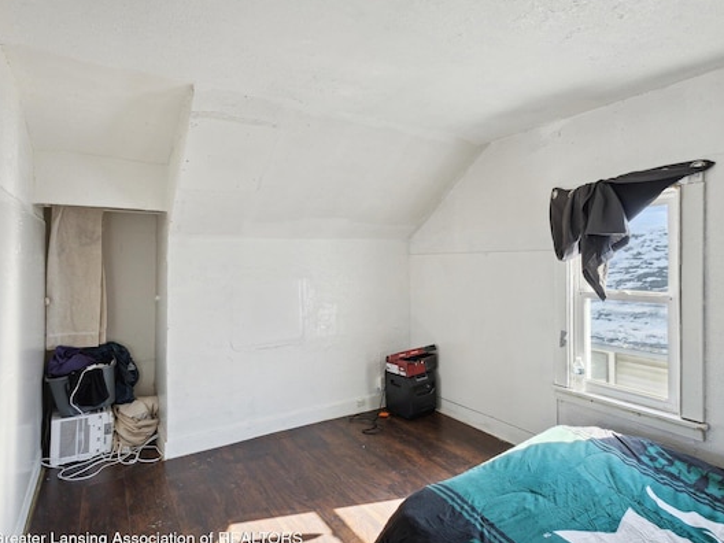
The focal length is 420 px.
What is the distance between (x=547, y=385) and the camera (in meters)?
2.78

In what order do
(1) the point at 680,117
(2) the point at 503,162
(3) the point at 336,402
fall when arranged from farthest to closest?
(3) the point at 336,402 > (2) the point at 503,162 > (1) the point at 680,117

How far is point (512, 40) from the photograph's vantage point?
68.6 inches

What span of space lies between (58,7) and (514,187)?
2662 mm

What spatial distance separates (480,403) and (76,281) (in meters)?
3.26

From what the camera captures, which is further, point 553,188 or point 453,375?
point 453,375

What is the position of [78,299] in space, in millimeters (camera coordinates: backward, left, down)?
(-3294, 2131, 214)

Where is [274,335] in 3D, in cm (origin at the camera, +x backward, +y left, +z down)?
(-344, 70, 52)

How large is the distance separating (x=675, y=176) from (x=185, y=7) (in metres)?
2.36

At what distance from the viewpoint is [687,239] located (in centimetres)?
206

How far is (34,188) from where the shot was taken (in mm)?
2805

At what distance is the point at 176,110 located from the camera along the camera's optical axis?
254 centimetres

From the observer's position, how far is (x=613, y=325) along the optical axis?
2.49 metres

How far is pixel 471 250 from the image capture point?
3379 millimetres

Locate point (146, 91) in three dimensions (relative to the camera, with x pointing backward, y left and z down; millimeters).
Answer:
(-2279, 1133, -952)

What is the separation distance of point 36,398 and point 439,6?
3217 mm

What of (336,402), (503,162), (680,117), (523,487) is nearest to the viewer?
(523,487)

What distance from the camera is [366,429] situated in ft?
11.1

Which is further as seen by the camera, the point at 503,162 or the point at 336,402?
the point at 336,402

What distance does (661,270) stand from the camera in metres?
2.24

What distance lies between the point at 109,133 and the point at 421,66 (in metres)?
2.01

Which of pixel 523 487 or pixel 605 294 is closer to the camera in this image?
pixel 523 487

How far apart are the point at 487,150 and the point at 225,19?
86.2 inches
